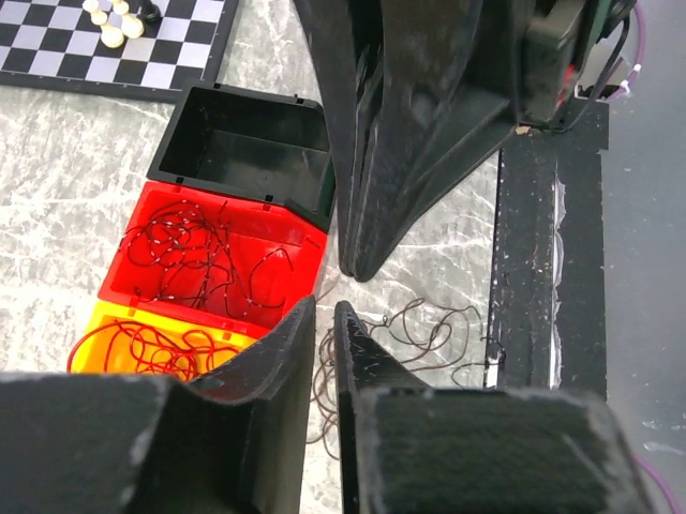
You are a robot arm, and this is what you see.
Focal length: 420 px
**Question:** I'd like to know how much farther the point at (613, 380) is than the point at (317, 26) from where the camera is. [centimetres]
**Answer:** It's 31.4cm farther away.

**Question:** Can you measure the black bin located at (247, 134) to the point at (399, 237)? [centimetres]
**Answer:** 39.4cm

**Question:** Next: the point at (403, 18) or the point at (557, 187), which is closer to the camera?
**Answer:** The point at (403, 18) is nearer the lens.

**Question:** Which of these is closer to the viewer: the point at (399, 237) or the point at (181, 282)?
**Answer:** The nearer one is the point at (399, 237).

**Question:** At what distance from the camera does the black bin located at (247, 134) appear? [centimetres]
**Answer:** About 49.5cm from the camera.

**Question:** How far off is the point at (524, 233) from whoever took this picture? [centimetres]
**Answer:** Somewhere near 46.2cm.

